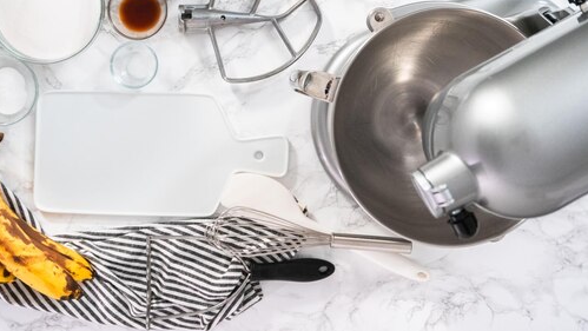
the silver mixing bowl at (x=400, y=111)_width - 9.3 inches
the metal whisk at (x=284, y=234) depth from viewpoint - 45.6 inches
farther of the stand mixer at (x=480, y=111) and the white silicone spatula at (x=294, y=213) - the white silicone spatula
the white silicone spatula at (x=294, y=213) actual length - 9.8 inches
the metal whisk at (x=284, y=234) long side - 9.0 inches
